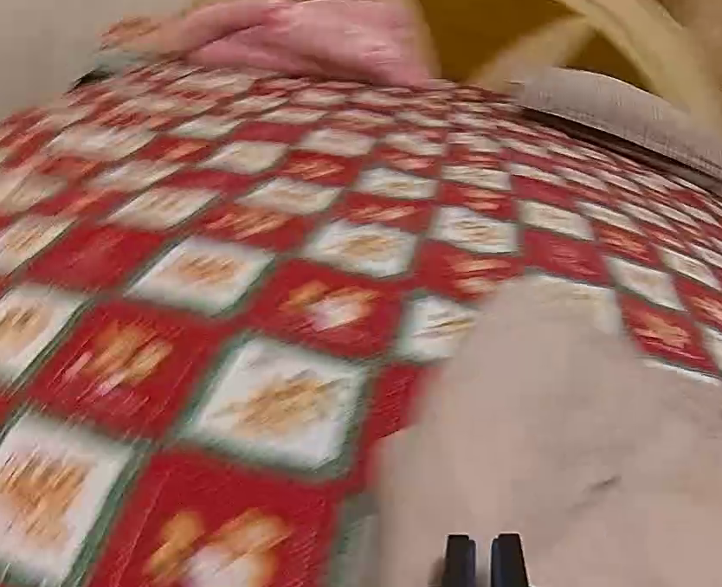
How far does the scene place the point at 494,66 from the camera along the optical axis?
4.447 feet

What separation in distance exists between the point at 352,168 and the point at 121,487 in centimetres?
44.1

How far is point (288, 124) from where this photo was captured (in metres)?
0.70

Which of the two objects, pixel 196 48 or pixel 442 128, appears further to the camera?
pixel 196 48

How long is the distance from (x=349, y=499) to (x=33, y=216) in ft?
1.25

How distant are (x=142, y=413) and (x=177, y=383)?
27mm

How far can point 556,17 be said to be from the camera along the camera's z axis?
1250 millimetres

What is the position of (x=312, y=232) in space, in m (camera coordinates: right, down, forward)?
(-0.039, -0.049, 0.427)

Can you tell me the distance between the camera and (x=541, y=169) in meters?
0.76

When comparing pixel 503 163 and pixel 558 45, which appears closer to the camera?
pixel 503 163

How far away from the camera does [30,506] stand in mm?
188

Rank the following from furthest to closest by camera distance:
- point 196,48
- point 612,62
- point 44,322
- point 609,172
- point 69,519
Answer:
point 612,62 → point 196,48 → point 609,172 → point 44,322 → point 69,519

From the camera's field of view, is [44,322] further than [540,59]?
No

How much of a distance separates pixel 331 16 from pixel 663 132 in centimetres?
76.1

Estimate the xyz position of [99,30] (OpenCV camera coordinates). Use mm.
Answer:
(-896, -900, 1470)

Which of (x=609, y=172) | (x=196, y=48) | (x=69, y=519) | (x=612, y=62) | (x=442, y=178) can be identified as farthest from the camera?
(x=612, y=62)

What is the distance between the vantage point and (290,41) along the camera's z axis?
1013mm

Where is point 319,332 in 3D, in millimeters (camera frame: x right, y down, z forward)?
(-25, 22, 316)

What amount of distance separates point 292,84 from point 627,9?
3.034 feet

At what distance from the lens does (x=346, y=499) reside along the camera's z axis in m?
0.22

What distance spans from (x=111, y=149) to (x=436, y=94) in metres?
0.75

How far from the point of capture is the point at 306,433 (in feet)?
0.82

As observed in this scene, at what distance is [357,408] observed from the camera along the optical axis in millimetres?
268
